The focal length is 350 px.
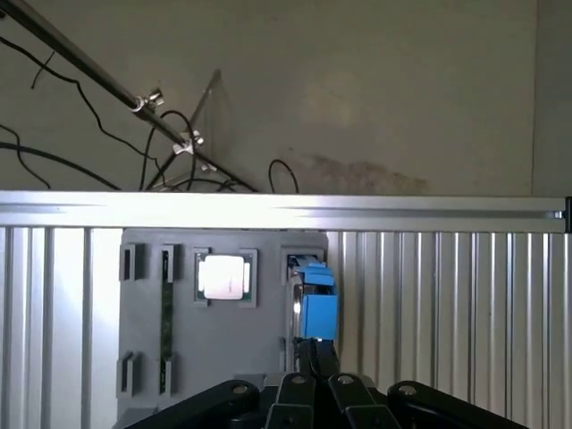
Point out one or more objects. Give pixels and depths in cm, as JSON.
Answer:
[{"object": "plain wall", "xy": [357, 89], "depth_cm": 121.5}, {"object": "blue carrier", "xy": [319, 313], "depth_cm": 20.3}]

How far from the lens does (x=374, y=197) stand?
14.40 inches

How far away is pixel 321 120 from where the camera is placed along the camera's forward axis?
47.51 inches

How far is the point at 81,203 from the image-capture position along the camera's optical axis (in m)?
0.356

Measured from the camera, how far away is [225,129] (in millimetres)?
1191

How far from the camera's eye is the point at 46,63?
1.185m

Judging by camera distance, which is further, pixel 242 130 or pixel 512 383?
pixel 242 130

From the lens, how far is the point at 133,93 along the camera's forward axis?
118.6 centimetres

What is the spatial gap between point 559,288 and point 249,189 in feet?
2.973

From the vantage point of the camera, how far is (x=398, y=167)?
47.74 inches

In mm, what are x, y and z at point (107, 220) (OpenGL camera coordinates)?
(-181, -2, -356)

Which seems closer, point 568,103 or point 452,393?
point 452,393

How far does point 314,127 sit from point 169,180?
1.679 feet

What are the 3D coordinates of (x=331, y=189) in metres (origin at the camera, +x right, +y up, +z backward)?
(0.156, 0.101, -1.204)

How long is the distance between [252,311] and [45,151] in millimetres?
1182

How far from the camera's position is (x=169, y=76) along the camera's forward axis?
3.903 feet

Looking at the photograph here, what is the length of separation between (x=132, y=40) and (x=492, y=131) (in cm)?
128.5

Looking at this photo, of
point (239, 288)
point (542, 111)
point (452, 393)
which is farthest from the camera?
point (542, 111)
